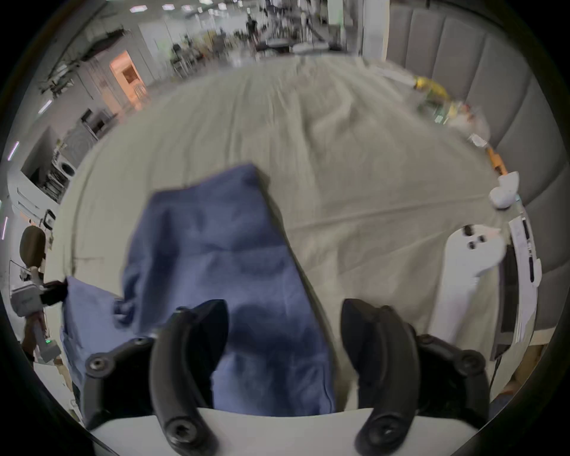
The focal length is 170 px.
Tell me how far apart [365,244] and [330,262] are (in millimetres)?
29

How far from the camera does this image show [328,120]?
16.4 cm

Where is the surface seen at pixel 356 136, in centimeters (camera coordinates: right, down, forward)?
(7.5, -9.6, 15.0)

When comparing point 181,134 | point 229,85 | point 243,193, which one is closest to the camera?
point 243,193

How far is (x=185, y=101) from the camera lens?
0.809ft

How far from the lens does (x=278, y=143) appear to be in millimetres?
156

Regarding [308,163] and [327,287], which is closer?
[327,287]

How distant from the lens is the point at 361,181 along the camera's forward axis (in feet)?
0.426

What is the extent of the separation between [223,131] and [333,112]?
13.6 centimetres

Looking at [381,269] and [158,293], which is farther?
[158,293]

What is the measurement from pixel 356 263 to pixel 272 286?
0.082 meters

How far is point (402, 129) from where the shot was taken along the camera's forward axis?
0.151 metres

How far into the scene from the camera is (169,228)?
0.452 ft

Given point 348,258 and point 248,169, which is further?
point 248,169

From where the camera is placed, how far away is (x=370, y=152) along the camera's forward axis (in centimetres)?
14.1

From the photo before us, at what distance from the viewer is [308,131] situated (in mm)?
158

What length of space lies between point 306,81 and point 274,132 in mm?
155

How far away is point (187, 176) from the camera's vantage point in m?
0.154

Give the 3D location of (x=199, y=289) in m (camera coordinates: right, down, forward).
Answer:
(-0.091, 0.064, 0.156)

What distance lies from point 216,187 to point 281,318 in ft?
0.430

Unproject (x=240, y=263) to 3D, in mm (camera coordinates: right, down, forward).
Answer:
(-45, 35, 163)

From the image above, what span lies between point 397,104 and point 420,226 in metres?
0.205

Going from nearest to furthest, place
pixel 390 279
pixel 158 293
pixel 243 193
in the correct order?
pixel 390 279 → pixel 243 193 → pixel 158 293
